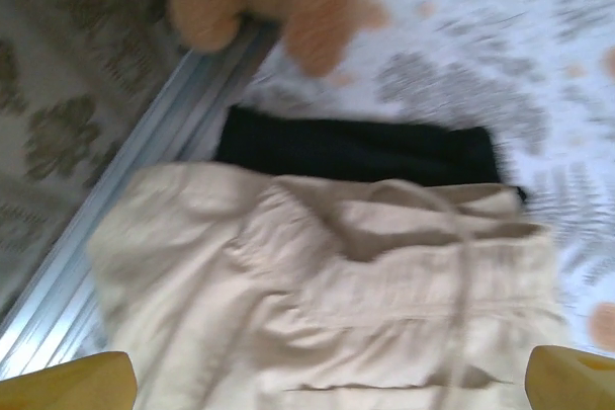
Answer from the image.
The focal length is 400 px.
Compute the lateral displacement of the black strip at pixel (359, 147) from the center of the fingertips.
I'd say 2.5 centimeters right.

If the jaws kept going straight ahead, would they pass within 3 centimeters of the beige cloth at pixel (329, 284)?
nope

Along the approach direction, how far must the gripper still advance to reach the black strip at pixel (359, 147)?
Something like 21.8 centimeters.

